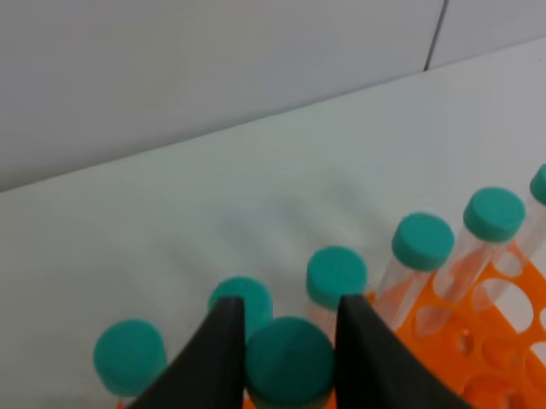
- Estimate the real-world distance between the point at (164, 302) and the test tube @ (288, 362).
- Taking depth into account, the point at (164, 302) and the test tube @ (288, 362) are 20.7 centimetres apart.
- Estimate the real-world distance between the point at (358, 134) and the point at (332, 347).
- Taking depth into account, the point at (358, 134) and the point at (332, 347) are 31.7 centimetres apart.
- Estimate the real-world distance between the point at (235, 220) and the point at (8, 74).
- Taking depth into account, the point at (235, 220) and the point at (8, 74) are 16.3 centimetres apart.
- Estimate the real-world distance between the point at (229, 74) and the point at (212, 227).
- Taking depth into account, the point at (229, 74) and the point at (212, 227) are 12.0 centimetres apart.
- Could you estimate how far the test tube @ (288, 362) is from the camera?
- The camera is separated from the test tube @ (288, 362) by 10.9 centimetres.
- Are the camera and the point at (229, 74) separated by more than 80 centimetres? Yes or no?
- no
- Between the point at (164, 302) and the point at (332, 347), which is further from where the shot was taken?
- Between the point at (332, 347) and the point at (164, 302), the greater distance from the camera belongs to the point at (164, 302).
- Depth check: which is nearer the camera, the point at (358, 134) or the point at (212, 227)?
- Weighing the point at (358, 134) against the point at (212, 227) for camera distance, the nearer is the point at (212, 227).
